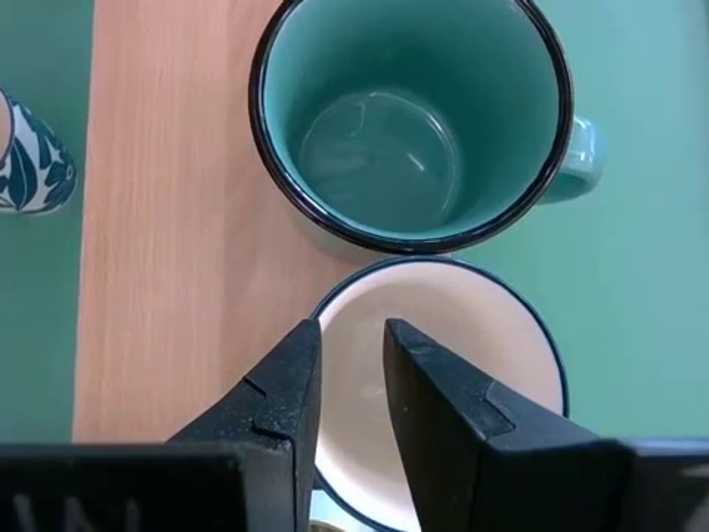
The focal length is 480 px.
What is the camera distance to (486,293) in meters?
0.151

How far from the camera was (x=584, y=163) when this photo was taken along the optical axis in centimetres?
19.2

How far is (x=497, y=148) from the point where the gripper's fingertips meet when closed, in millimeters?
130

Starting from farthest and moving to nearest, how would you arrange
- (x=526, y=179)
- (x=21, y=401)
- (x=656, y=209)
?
(x=656, y=209) > (x=21, y=401) > (x=526, y=179)

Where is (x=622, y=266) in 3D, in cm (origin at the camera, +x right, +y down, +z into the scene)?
(22.2, 0.1, 41.6)

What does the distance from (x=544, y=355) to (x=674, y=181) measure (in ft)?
1.205

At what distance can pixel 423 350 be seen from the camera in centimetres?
8.9

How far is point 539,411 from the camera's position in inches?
2.70

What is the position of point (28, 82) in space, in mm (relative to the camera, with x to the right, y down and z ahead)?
(-282, -159, 389)

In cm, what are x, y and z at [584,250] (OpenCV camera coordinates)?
(19.0, -1.3, 41.5)

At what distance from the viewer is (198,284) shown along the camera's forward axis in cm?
24.3

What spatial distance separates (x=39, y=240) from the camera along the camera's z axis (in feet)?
1.225

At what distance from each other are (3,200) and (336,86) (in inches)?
9.74

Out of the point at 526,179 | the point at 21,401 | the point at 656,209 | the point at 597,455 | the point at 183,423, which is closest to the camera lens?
the point at 597,455

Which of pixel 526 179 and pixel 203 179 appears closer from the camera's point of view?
pixel 526 179

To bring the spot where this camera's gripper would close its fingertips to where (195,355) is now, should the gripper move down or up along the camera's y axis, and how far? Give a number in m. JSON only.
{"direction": "down", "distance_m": 0.027}

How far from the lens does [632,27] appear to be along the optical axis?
446 mm

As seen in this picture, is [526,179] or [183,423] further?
[183,423]

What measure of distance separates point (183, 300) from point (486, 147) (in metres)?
0.164

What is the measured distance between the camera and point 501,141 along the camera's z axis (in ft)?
0.660

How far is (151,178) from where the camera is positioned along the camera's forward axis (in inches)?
9.73

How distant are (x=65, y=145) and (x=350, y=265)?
0.967 ft

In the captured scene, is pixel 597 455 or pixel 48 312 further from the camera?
pixel 48 312

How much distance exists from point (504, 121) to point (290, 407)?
0.557ft

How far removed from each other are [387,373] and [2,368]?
1.278ft

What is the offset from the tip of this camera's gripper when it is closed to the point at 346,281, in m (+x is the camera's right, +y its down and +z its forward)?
(-0.004, -0.014, 0.036)

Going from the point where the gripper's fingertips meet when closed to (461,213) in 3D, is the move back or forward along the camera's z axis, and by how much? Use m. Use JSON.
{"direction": "forward", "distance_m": 0.110}
